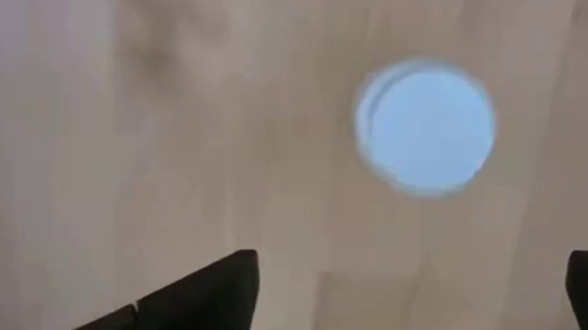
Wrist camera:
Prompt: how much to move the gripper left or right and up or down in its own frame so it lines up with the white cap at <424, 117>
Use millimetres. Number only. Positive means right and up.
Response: 10, 30

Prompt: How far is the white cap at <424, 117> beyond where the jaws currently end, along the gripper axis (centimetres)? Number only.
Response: 3.8

